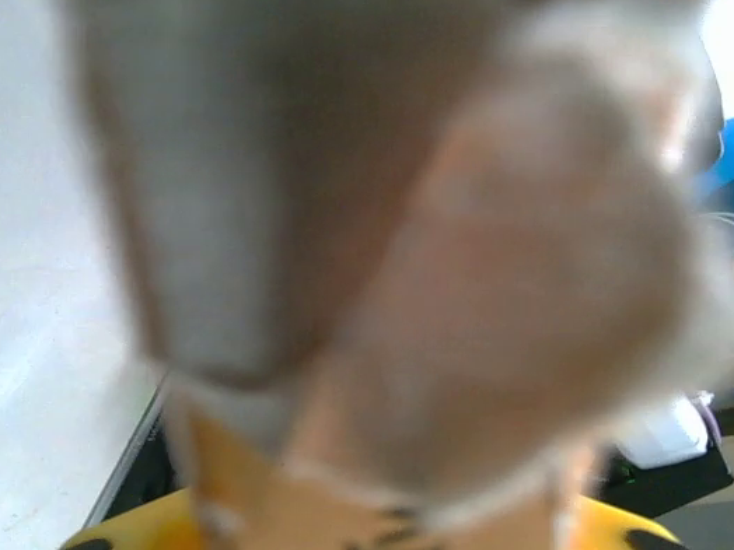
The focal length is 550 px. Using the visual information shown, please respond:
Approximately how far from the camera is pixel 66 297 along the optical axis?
38.8cm

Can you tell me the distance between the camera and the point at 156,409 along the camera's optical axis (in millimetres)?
447

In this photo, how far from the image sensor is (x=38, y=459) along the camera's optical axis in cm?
33.8

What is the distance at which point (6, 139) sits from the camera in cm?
37.1

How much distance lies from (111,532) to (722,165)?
2.272 ft

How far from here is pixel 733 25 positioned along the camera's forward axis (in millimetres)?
518

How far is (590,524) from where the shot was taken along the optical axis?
6.7cm

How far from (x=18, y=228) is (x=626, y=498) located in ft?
1.540

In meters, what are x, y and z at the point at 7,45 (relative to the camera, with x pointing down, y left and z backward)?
(-0.167, 0.261, -0.390)

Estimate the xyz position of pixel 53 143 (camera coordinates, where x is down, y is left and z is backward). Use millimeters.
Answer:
(-100, 238, -410)

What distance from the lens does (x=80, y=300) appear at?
1.314 feet

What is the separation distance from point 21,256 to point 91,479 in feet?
0.519

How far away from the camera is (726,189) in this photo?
2.010ft

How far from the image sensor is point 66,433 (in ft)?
1.189

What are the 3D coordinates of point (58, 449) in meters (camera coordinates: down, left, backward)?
(0.114, 0.201, -0.353)

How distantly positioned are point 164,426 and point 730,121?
24.54 inches
